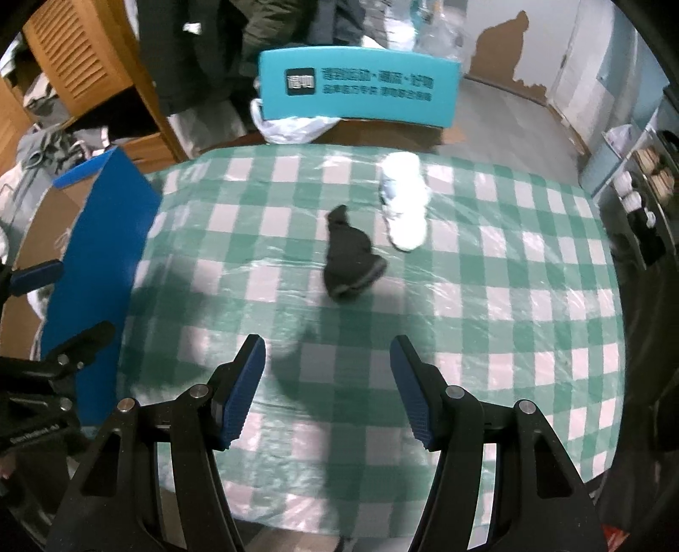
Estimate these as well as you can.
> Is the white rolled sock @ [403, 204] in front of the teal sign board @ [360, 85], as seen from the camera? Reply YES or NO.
YES
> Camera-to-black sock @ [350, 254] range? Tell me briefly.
Somewhere near 0.220 m.
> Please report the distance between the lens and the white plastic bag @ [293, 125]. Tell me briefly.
Maybe 0.402 m.
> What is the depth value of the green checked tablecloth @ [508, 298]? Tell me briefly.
Maybe 0.232 m.
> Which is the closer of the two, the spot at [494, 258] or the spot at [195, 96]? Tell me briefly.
Looks like the spot at [494, 258].
